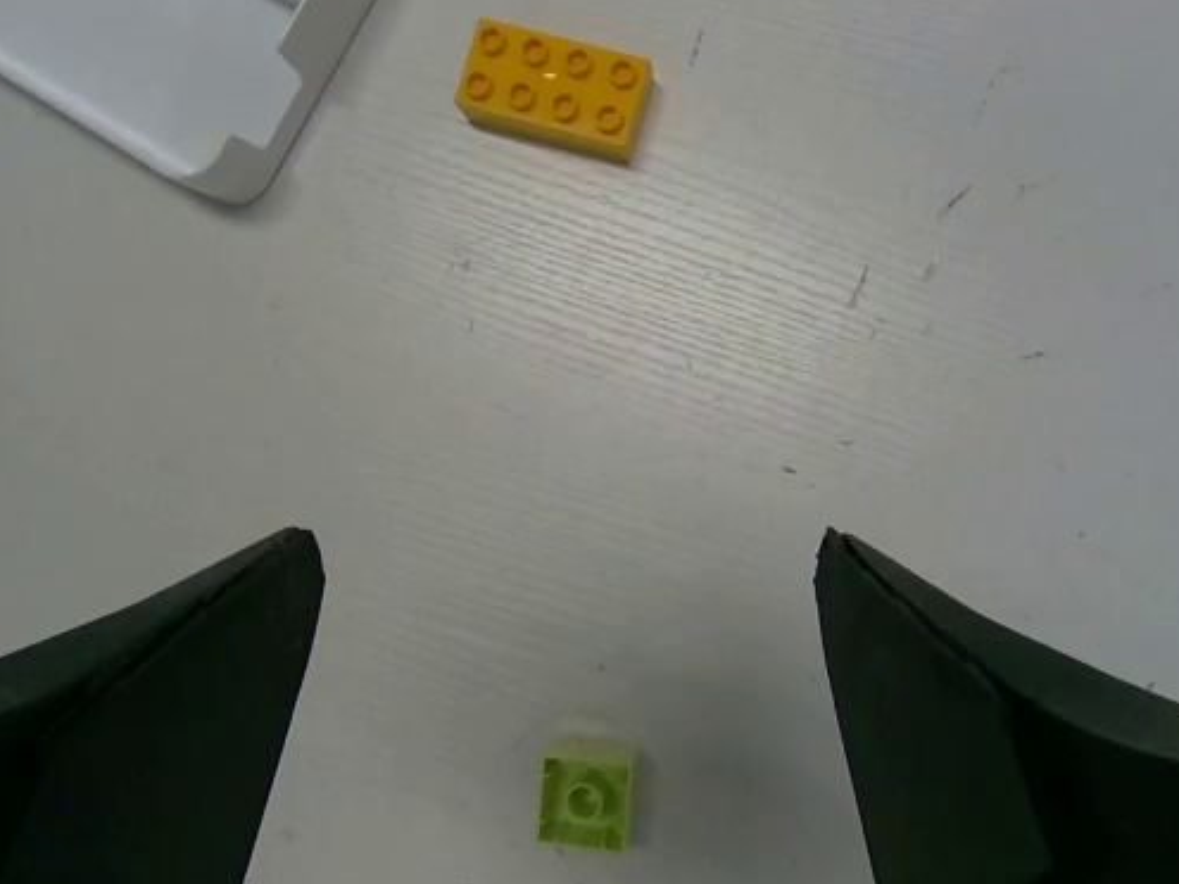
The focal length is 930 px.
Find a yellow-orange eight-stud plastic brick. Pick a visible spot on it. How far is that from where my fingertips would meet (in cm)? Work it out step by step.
Where the fingertips would meet: at (567, 552), depth: about 14.9 cm
Yellow-orange eight-stud plastic brick: at (562, 91), depth: about 32.1 cm
Ahead = object depth - fingertip depth = 32.1 - 14.9 = 17.2 cm
Right of the fingertips: about -0.9 cm
Down from the fingertips: about -14.0 cm
Straight-line distance = sqrt(ahead^2 + right^2 + down^2) = sqrt(17.2^2 + (-0.9)^2 + (-14.0)^2) = 22.2 cm
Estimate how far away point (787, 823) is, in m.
0.330
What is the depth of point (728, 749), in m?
0.333
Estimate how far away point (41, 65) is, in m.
0.365
